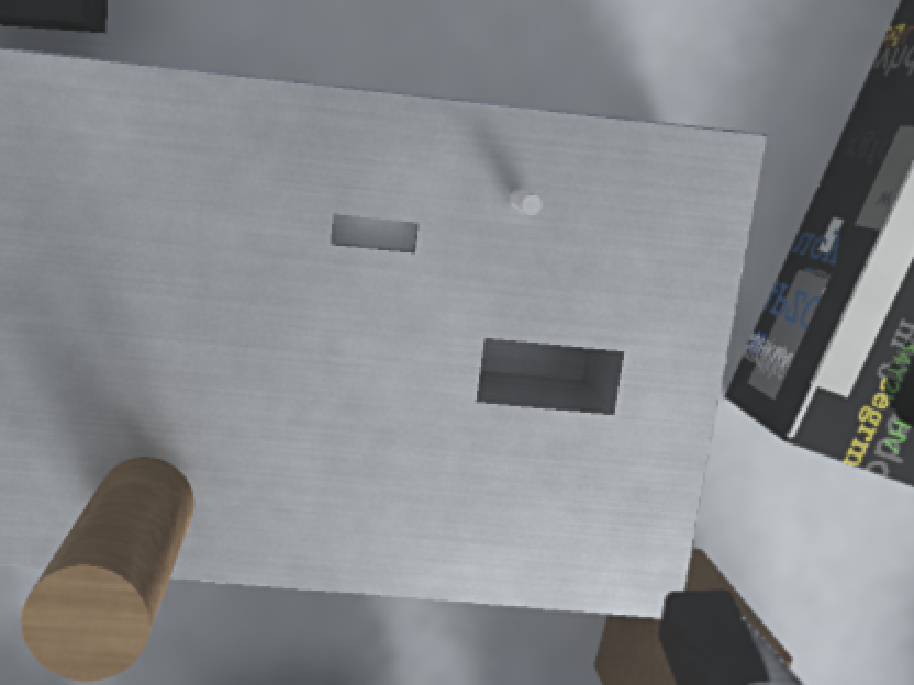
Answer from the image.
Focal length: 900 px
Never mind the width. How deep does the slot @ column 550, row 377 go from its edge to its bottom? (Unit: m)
0.027

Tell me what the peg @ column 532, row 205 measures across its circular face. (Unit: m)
0.004

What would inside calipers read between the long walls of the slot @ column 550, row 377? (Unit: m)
0.015

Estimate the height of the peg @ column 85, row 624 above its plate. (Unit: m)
0.049

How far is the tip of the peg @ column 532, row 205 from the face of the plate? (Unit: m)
0.014

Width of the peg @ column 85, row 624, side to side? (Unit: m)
0.022

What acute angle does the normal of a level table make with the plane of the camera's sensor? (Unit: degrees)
74

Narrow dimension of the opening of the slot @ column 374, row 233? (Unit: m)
0.007

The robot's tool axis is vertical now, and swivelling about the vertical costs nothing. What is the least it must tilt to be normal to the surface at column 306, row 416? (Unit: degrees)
0

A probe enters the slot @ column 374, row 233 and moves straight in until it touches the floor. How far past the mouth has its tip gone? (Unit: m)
0.004

